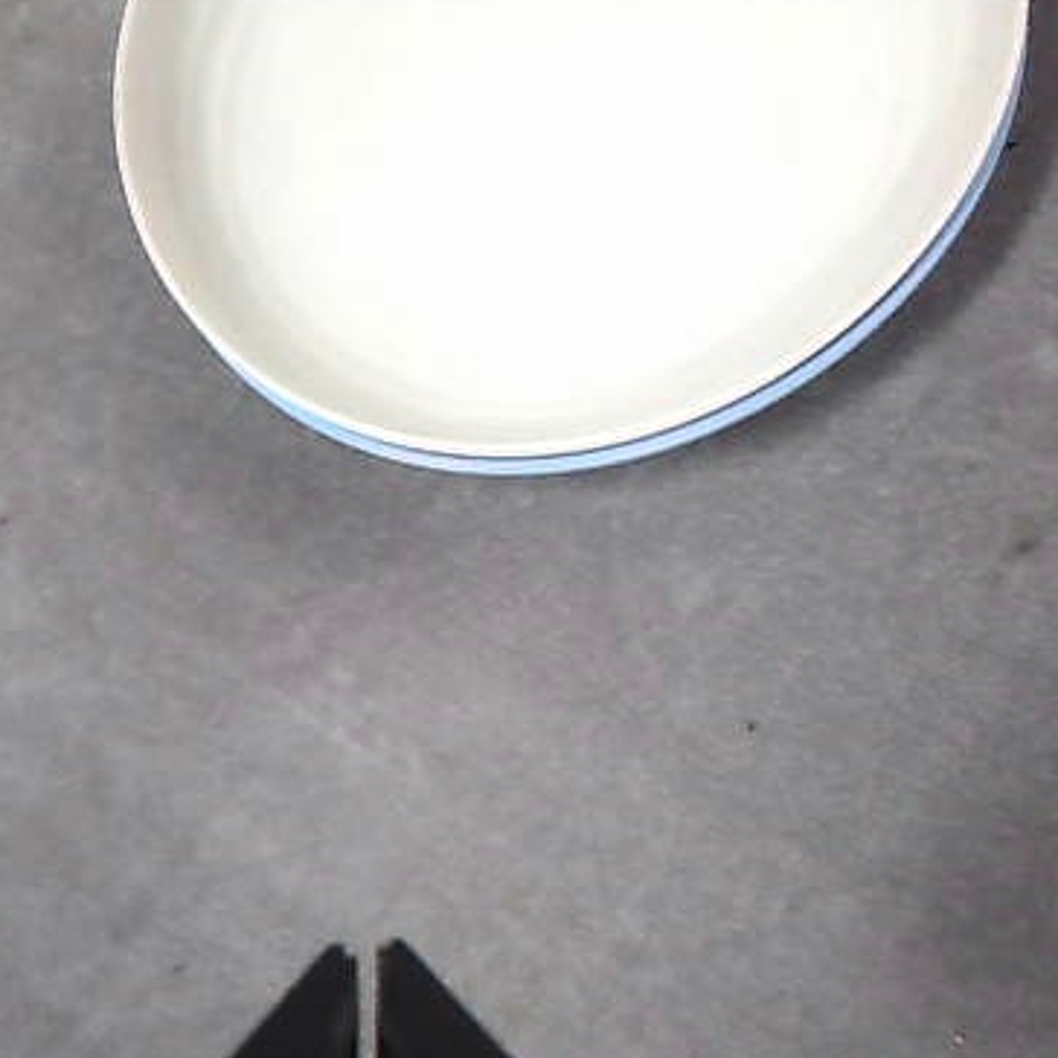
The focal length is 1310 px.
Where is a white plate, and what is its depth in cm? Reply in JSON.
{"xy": [568, 199], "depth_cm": 30.8}
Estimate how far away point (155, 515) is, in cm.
33.0
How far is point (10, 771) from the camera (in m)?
0.324
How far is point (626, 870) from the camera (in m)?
0.274
